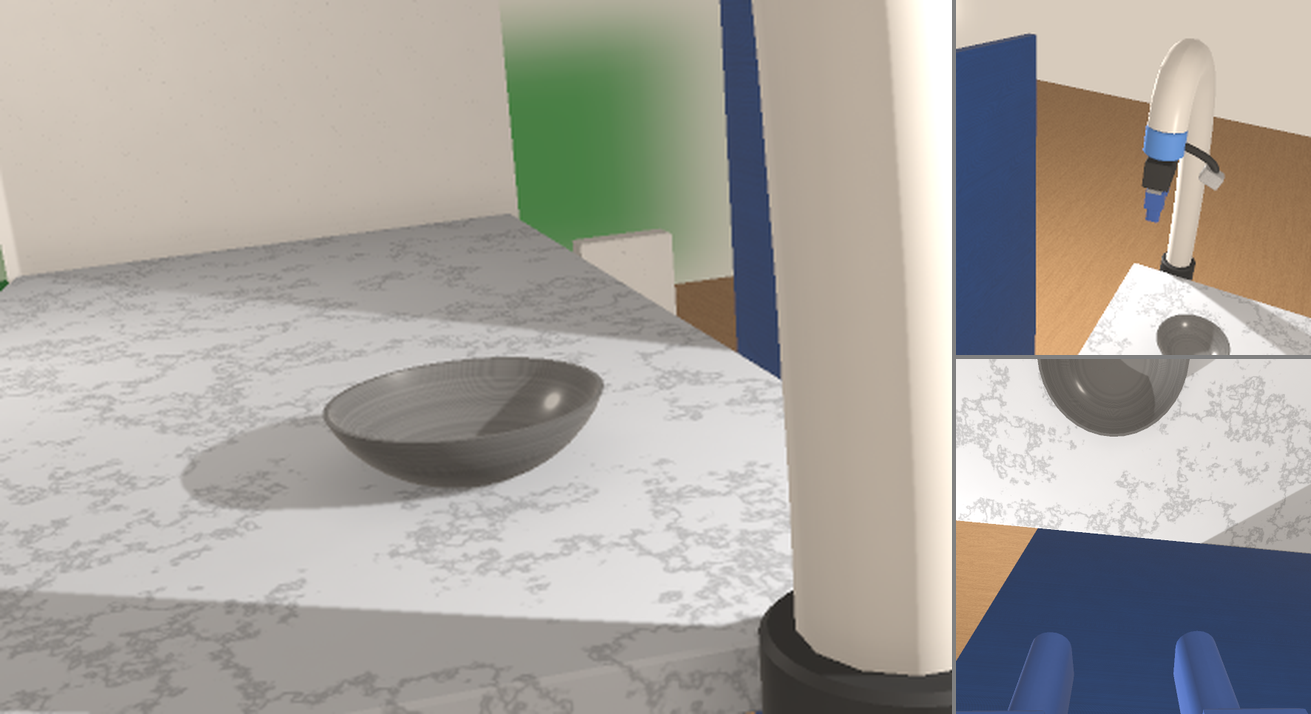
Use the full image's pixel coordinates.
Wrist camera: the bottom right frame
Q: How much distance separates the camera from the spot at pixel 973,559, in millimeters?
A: Close to 1464 mm.
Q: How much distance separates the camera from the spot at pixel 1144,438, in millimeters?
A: Close to 382 mm.
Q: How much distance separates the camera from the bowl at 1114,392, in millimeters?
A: Close to 357 mm.
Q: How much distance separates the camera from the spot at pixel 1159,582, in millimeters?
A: Close to 919 mm.
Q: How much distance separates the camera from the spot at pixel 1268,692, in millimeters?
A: Close to 604 mm.
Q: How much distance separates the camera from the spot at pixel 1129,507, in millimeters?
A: Close to 416 mm.
